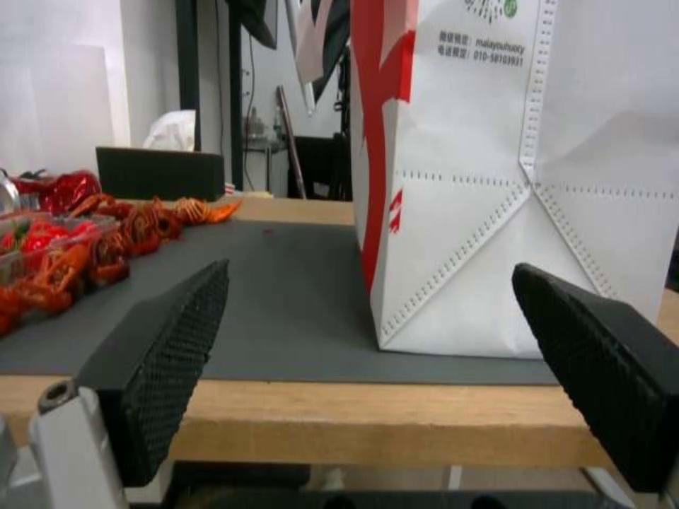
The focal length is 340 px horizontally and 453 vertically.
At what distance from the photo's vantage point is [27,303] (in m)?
0.247

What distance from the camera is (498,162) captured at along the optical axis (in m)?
0.228

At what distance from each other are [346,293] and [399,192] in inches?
4.97

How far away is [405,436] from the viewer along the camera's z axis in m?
0.184

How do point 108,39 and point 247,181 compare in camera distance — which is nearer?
point 108,39

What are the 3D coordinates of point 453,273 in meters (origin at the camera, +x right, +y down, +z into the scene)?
(0.078, 0.011, 0.236)

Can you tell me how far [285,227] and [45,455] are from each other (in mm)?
509

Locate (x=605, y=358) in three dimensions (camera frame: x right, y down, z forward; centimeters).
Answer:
(6.3, 1.9, 8.1)

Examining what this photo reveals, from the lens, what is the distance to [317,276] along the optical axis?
14.44 inches

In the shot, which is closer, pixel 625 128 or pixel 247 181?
pixel 625 128

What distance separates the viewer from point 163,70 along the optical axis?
2.982ft

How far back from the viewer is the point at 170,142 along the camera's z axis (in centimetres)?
75.3

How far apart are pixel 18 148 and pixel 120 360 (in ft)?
3.358

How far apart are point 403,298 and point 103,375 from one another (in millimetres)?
190

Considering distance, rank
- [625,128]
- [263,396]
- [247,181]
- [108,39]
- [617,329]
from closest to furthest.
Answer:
[617,329], [263,396], [625,128], [108,39], [247,181]

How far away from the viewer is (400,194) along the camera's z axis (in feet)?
0.740

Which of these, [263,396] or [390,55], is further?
[390,55]

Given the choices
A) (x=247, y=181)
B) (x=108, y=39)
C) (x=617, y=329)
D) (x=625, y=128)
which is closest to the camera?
(x=617, y=329)

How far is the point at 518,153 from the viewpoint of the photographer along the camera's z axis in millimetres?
228

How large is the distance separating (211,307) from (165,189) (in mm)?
710

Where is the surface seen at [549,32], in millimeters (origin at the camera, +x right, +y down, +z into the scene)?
(133, -104, 215)

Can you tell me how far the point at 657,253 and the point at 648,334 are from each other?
0.221 meters

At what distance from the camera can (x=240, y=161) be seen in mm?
1473
